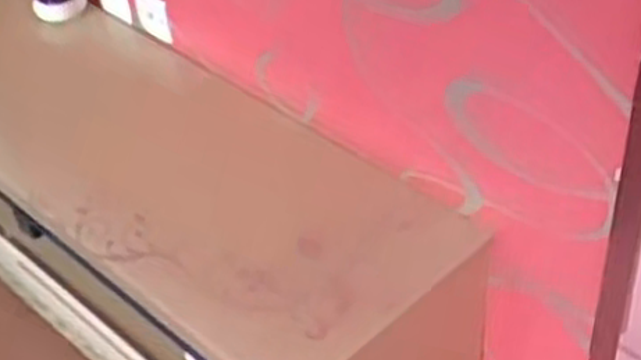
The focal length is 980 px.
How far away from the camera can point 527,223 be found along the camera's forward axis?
121.4 cm

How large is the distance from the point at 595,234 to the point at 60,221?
72.7 centimetres

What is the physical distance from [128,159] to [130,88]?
9.9 cm

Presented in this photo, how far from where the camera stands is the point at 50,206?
4.517ft

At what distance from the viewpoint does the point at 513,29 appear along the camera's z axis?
4.390 feet

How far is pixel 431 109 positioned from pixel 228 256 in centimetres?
46.4

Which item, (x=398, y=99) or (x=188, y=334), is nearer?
(x=188, y=334)

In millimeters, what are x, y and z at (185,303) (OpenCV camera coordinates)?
(-172, 158, 1252)

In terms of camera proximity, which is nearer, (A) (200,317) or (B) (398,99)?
(A) (200,317)

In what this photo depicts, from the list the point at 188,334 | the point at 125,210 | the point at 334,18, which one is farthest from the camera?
the point at 334,18

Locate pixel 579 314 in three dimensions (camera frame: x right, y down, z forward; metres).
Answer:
(0.334, 0.174, 1.250)

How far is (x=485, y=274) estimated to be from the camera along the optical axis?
1.344 m

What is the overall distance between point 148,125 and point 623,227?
660 millimetres

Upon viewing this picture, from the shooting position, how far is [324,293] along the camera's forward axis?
1336 mm

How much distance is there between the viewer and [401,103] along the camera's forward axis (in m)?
1.658

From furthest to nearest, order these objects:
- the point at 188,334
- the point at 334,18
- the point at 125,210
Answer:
1. the point at 334,18
2. the point at 125,210
3. the point at 188,334

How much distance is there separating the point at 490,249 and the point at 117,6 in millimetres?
789

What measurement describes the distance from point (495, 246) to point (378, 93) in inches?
17.50

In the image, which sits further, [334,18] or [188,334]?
[334,18]

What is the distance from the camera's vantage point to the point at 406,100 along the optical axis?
64.46 inches

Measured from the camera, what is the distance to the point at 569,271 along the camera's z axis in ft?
4.007

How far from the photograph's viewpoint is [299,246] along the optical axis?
1.399 metres

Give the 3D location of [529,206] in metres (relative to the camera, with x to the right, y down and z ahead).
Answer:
(0.253, 0.032, 1.182)
